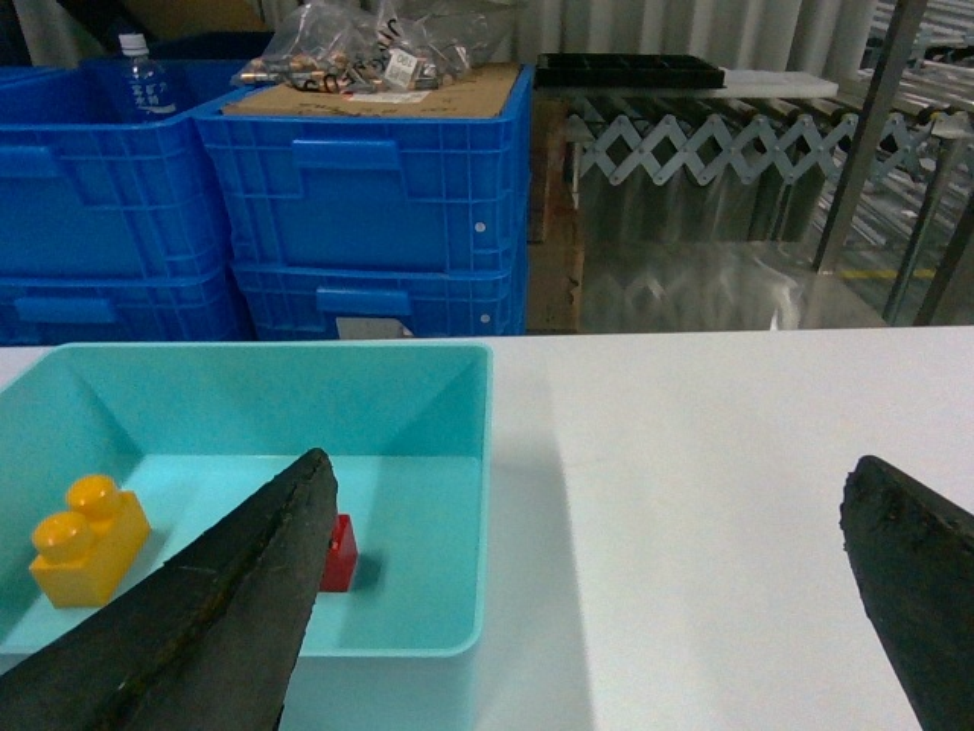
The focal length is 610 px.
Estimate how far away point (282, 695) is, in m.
0.081
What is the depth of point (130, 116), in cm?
93.6
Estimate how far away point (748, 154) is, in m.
1.474
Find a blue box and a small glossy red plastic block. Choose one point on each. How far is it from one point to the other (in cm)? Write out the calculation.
Blue box: pixel (411, 631), depth ~ 34.8 cm
Small glossy red plastic block: pixel (343, 552), depth ~ 35.8 cm
Difference in the image plane ~ 5.9 cm
Depth difference = 35.8 - 34.8 = 1.0 cm
Total distance = sqrt(difference in the image plane**2 + depth difference**2) = sqrt(5.9**2 + 1.0**2) = 6.0 cm
